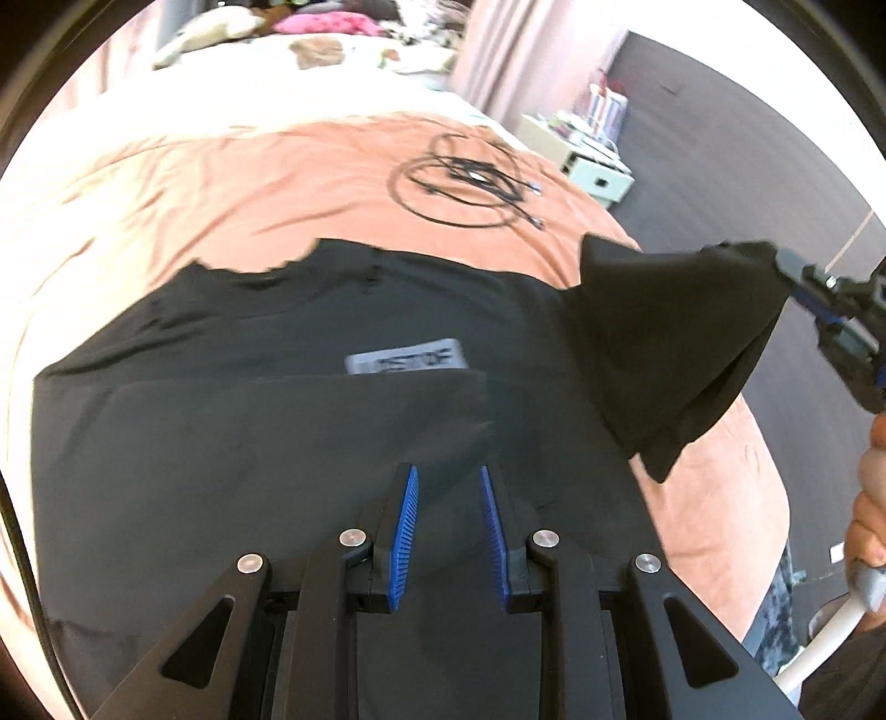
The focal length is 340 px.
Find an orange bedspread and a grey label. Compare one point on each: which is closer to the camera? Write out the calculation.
Orange bedspread: pixel (232, 184), depth ≈ 35.8 cm
Grey label: pixel (411, 356), depth ≈ 29.8 cm
Compare the depths: 29.8 < 35.8
Closer: grey label
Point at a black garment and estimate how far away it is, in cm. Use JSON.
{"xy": [267, 421], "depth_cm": 23.0}
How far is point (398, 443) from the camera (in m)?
0.25
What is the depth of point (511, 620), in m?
0.20
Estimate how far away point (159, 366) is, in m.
0.22
